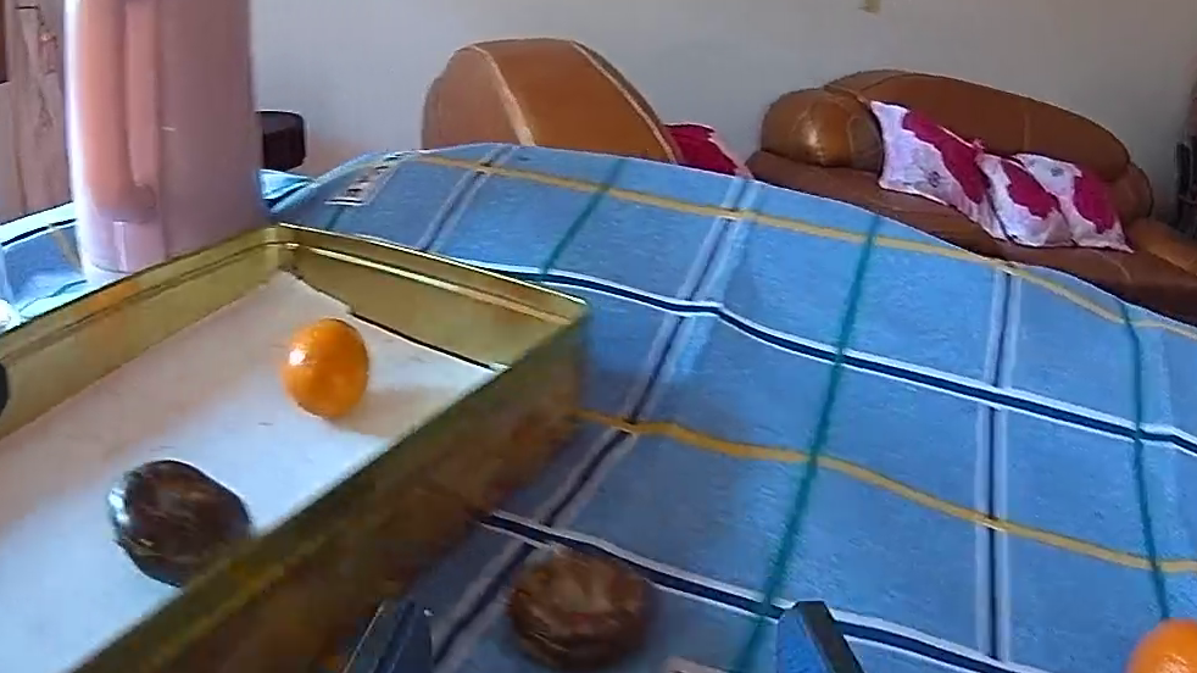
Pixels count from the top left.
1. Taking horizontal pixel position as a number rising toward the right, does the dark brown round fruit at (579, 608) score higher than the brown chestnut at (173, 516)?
yes
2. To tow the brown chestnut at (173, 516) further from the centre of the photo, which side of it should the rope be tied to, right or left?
left
